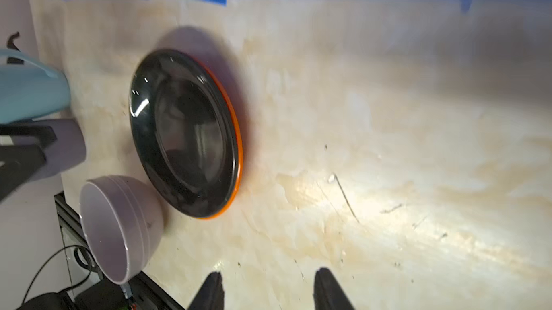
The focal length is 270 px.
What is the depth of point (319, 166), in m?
0.196
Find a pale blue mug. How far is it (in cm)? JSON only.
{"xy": [14, 92], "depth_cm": 38.2}
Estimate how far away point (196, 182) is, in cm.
27.1
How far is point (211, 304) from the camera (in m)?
0.077
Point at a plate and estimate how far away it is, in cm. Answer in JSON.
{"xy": [186, 134], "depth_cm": 26.9}
